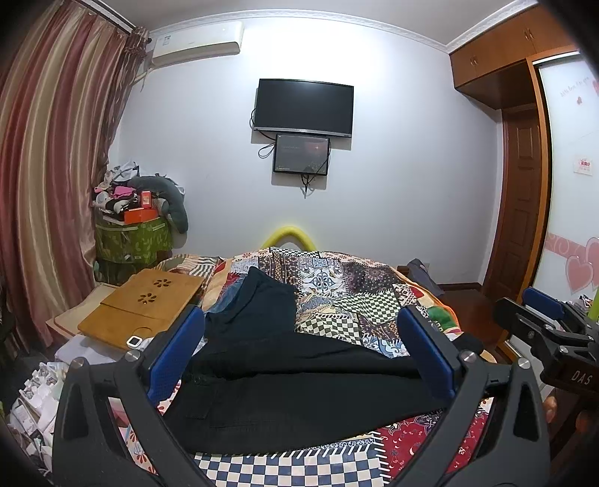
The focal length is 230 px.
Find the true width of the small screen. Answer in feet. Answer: Best guess: 1.3 feet.
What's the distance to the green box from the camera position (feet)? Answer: Roughly 4.3 feet.
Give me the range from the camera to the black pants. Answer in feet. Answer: Depth: 1.0 feet.
